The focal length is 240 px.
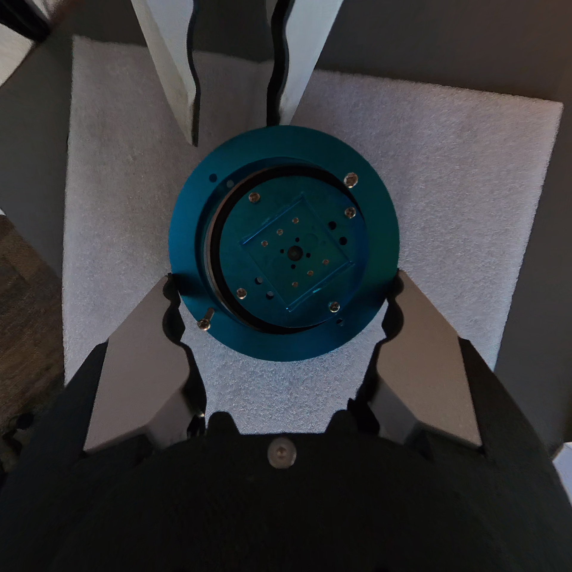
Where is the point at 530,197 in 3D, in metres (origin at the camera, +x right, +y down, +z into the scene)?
(0.144, -0.052, 0.141)

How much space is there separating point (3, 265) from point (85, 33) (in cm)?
121.7

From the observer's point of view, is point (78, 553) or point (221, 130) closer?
point (78, 553)

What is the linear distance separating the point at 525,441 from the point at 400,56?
0.612ft

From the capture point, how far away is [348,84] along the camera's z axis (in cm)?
13.8

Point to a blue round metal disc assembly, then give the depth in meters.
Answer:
(380, 248), 0.119 meters

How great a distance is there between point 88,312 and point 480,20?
0.292 metres

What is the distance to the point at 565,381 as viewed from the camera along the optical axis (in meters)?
0.153

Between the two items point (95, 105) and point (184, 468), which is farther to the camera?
point (95, 105)

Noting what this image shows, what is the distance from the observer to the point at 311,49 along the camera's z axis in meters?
0.102

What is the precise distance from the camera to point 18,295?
0.913 meters

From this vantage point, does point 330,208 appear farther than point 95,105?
No

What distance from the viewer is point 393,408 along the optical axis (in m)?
0.064

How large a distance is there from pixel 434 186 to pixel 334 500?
16.0 centimetres

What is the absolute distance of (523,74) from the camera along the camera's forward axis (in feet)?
0.446

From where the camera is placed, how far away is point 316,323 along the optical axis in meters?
0.130

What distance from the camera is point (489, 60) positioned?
0.446 feet

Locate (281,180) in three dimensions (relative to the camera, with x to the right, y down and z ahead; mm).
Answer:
(-2, -54, 123)
